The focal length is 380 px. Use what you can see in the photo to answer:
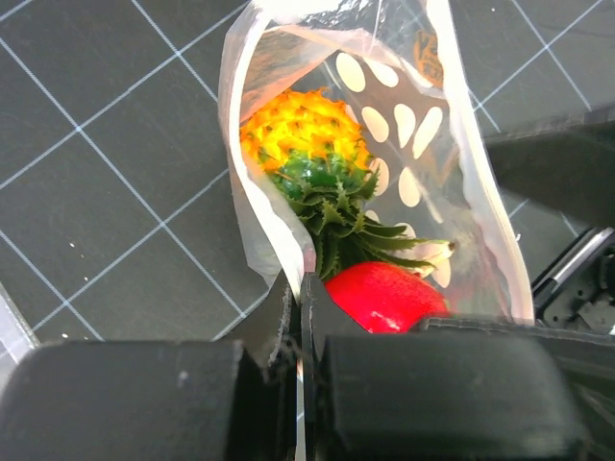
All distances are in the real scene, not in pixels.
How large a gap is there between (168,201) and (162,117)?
0.074 m

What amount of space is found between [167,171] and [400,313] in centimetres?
25.1

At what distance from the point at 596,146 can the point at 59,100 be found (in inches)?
14.77

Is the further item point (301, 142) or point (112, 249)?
point (112, 249)

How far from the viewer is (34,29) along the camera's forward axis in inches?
12.47

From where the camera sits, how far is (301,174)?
0.791 ft

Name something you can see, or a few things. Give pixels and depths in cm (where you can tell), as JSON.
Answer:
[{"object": "round red fruit", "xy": [384, 299], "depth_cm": 17.2}, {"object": "zip-top bag", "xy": [413, 144]}]

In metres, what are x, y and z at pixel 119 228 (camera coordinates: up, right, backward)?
(0.004, -0.164, -0.326)

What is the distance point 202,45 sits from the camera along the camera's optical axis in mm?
339

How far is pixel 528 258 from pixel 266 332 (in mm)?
391

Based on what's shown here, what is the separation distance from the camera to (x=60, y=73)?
1.049 feet

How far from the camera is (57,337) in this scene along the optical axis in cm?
31.7

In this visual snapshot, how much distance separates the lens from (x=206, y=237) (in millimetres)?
339

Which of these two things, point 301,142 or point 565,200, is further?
point 301,142

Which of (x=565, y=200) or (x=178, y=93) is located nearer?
(x=565, y=200)

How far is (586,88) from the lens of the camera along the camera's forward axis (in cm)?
40.6

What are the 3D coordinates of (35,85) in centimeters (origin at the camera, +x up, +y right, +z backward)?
(12.4, -23.2, -31.6)

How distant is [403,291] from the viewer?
0.581 ft
